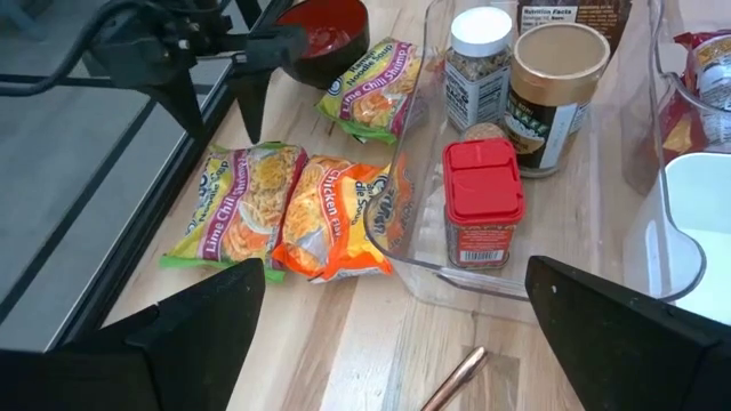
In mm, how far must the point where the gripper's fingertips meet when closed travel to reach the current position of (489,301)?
182

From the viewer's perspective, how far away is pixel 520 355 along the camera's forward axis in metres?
0.260

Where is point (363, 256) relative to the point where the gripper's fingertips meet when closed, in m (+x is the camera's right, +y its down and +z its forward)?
(-0.013, 0.016, 0.167)

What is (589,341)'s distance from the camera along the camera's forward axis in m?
0.081

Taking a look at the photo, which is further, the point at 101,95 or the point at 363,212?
the point at 101,95

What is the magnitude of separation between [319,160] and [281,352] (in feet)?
0.551

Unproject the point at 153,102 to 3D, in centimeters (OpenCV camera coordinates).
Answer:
(-117.3, -58.6, 200.9)

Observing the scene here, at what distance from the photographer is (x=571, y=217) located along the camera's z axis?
30.4 centimetres

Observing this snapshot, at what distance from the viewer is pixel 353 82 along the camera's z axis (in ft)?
1.243

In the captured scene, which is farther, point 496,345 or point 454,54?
point 454,54

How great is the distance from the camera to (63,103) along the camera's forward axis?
2.187 meters

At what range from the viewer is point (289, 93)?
0.455 m

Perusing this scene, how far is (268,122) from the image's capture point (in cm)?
43.6

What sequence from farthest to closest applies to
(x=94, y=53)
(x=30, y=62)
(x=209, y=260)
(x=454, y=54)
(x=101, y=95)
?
(x=30, y=62), (x=101, y=95), (x=209, y=260), (x=454, y=54), (x=94, y=53)

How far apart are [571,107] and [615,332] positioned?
225mm

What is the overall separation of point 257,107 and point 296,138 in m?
0.094

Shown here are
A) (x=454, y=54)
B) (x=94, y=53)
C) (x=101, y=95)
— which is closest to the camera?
(x=94, y=53)

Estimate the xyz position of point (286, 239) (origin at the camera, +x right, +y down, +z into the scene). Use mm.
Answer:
(-67, 25, 305)

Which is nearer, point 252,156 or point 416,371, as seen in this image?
point 416,371

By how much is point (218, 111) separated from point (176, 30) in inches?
8.56

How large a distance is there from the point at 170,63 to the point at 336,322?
0.224 metres

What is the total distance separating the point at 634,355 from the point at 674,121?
0.307 metres

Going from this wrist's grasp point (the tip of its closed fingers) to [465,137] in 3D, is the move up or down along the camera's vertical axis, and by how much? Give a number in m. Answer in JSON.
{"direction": "up", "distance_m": 0.077}

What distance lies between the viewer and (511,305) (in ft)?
0.843

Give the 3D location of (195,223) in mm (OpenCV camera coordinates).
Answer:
(-155, 13, 332)

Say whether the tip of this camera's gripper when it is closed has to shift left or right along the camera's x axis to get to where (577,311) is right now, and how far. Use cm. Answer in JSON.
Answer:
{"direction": "right", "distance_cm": 3.9}

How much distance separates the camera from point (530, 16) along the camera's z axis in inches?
11.11
